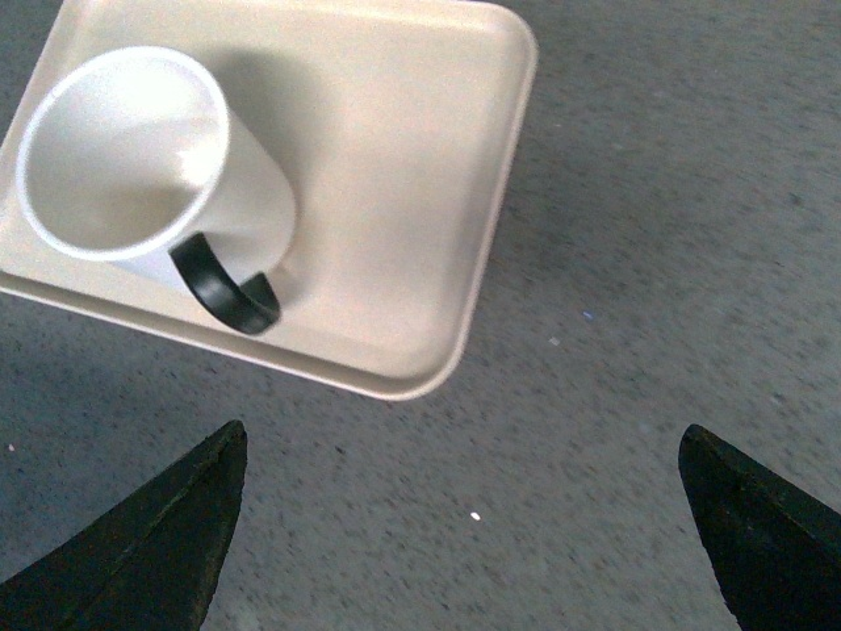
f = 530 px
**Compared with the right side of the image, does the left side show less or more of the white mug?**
more

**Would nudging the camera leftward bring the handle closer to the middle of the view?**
yes

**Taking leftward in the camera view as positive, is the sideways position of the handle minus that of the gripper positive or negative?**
positive

